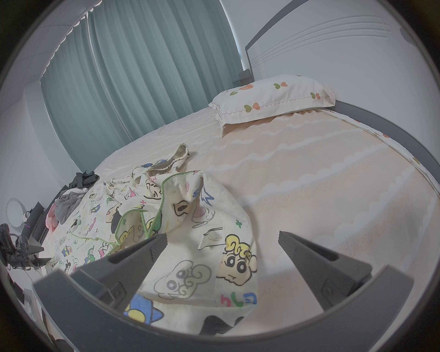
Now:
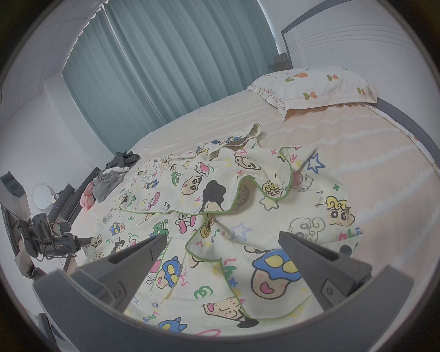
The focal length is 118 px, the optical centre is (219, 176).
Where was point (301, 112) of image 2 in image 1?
[244, 126]
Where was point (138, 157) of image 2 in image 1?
[97, 177]
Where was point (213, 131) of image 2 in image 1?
[159, 151]
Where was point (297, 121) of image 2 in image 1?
[235, 136]
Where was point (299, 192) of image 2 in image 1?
[192, 228]
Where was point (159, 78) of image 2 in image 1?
[127, 94]
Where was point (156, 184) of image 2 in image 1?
[98, 208]
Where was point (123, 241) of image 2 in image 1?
[70, 263]
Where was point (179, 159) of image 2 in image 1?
[120, 183]
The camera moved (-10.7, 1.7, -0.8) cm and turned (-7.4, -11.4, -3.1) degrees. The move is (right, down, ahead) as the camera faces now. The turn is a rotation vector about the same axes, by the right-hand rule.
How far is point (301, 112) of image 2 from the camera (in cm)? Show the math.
In image 1: (244, 126)
Lens distortion: too large to triangulate
Depth ≈ 27.6 cm
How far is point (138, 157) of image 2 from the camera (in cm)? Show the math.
In image 1: (97, 177)
Lens distortion: too large to triangulate
Depth ≈ 64.5 cm
